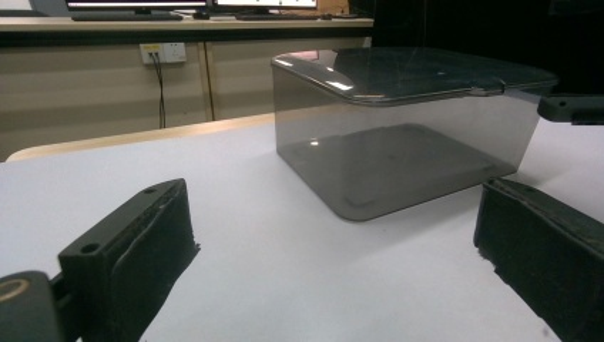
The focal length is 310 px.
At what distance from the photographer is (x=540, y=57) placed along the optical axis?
1.123 metres

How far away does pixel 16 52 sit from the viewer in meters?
1.054

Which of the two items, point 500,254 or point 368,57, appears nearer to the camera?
point 500,254

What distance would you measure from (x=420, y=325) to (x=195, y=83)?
56.52 inches

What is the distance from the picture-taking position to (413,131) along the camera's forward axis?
0.709ft

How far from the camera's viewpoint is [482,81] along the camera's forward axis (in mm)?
229

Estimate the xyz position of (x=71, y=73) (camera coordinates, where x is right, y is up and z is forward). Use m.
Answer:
(-0.865, 0.367, 1.154)

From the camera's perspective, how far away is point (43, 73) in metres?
1.113

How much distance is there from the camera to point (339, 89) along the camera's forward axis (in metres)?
0.210

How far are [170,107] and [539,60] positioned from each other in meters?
1.496

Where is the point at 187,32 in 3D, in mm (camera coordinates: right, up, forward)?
(-358, 436, 965)

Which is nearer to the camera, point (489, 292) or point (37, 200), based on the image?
point (489, 292)

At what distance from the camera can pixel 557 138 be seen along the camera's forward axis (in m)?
0.405

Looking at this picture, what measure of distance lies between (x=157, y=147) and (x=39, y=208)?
128 mm

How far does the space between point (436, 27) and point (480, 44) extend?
20.0cm

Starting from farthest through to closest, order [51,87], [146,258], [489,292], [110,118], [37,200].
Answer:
[110,118] → [51,87] → [37,200] → [489,292] → [146,258]

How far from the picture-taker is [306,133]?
0.265 metres

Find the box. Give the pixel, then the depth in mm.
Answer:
[398, 128], 208 mm
